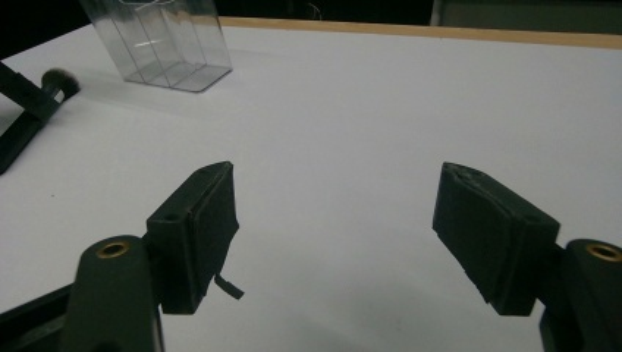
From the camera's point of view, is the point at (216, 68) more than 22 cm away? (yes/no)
yes
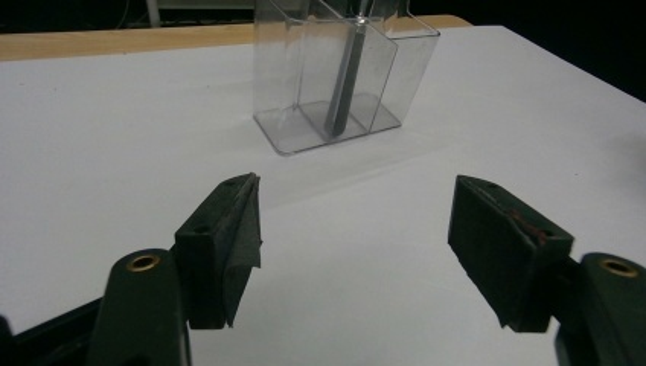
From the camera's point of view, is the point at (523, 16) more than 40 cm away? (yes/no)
yes
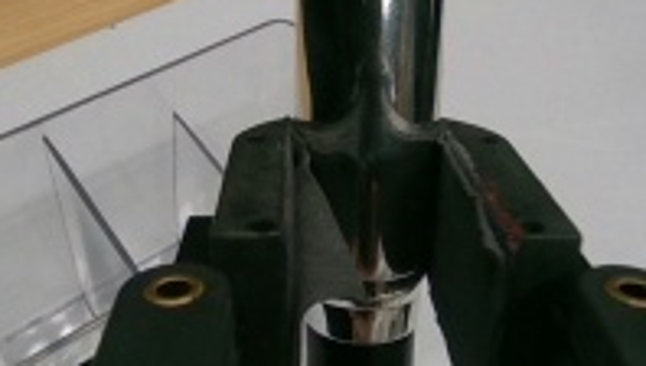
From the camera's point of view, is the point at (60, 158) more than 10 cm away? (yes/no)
yes
